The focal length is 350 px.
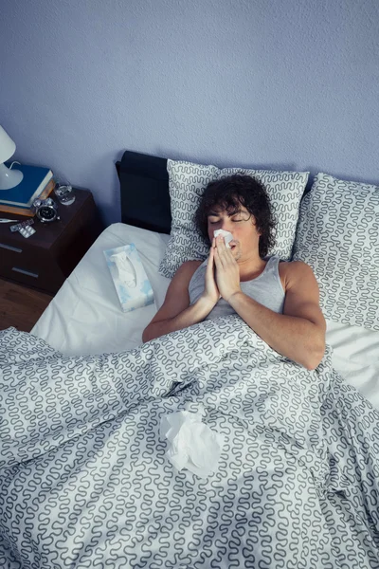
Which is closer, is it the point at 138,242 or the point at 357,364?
the point at 357,364

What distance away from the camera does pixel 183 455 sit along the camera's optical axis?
0.94 meters

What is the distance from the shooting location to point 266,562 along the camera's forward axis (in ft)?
2.62

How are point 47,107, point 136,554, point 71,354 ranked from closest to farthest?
point 136,554 → point 71,354 → point 47,107

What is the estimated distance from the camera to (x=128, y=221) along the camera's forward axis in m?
1.92

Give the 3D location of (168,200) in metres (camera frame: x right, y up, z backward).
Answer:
(-0.10, 0.41, -1.71)

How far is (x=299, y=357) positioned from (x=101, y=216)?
5.11ft

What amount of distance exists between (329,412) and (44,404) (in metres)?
0.92

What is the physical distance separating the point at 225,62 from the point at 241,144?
0.31m

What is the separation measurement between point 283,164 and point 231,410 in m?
1.01

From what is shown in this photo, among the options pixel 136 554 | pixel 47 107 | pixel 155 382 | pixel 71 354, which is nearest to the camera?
pixel 136 554

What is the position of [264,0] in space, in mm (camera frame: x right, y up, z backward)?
(234, 880, -1090)

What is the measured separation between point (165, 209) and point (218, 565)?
1403 millimetres

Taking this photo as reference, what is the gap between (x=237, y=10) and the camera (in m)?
1.14

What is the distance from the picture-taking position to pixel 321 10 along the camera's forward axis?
41.5 inches

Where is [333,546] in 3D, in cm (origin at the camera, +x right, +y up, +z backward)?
(36, -66, -88)

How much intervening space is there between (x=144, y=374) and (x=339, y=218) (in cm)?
91

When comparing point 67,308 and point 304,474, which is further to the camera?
point 67,308

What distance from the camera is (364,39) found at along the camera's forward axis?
1067 mm

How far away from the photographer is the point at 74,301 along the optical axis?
1.64 metres

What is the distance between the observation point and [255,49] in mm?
1198

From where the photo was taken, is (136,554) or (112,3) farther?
(112,3)

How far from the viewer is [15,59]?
5.27ft
